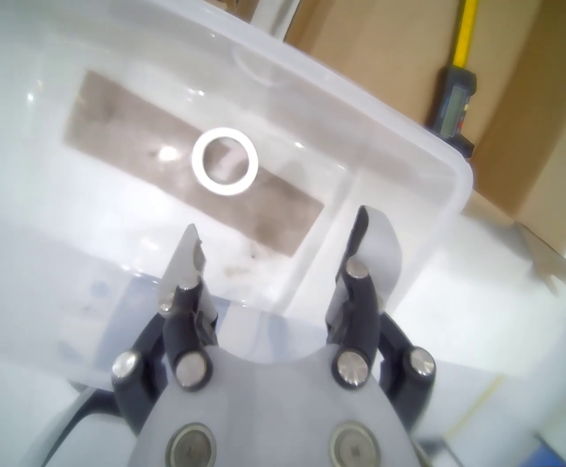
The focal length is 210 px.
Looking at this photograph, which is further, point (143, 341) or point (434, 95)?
point (434, 95)

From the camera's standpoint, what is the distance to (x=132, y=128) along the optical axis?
0.163 meters

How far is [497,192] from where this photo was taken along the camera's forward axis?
0.171 meters

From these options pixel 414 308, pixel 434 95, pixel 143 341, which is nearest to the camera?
pixel 143 341

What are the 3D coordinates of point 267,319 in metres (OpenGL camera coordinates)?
(-0.008, -0.099, -0.223)

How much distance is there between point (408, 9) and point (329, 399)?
265 millimetres

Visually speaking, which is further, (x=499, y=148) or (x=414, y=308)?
(x=414, y=308)

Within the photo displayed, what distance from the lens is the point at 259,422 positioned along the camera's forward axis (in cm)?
4.7

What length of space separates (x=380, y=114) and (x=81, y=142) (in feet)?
0.692

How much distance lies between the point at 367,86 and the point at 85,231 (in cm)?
27.3

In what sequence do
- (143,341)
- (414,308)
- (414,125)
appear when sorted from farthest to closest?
(414,308) > (414,125) > (143,341)

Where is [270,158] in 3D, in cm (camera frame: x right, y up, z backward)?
(-0.3, 5.7, -18.2)

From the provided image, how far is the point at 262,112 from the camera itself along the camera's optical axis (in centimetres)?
17.1

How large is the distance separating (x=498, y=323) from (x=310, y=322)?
0.311m

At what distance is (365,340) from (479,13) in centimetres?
29.7

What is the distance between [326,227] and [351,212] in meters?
0.029

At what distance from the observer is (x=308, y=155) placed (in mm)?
185

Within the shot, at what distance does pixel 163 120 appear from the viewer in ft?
0.536

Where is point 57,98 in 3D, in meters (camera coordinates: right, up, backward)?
(-0.164, 0.096, -0.149)

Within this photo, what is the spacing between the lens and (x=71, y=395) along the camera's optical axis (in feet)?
1.059

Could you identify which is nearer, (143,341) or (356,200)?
(143,341)

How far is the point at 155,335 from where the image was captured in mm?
72

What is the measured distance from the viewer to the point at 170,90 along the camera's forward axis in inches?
6.23
